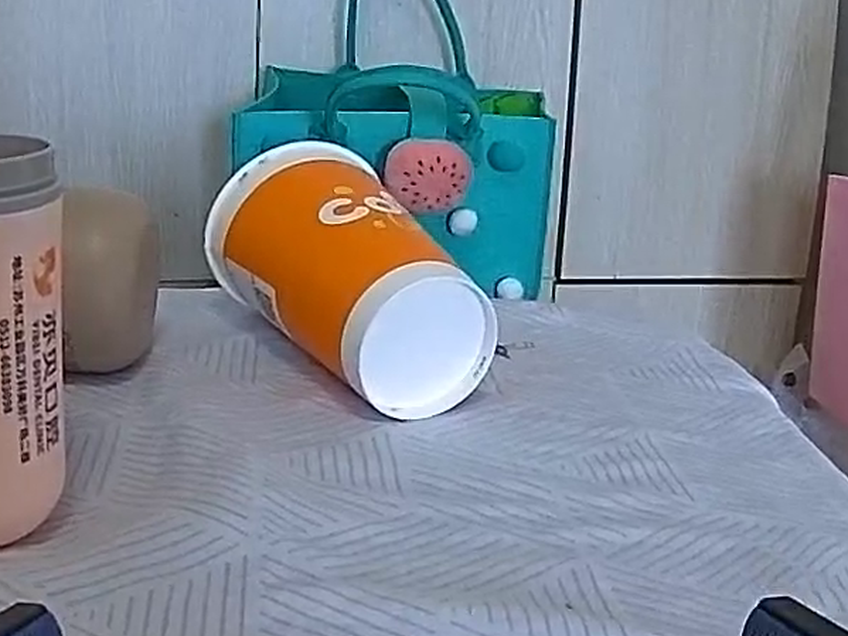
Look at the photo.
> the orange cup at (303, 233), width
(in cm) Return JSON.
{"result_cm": 6.8}
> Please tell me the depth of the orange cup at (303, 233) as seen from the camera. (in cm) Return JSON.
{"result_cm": 42.5}
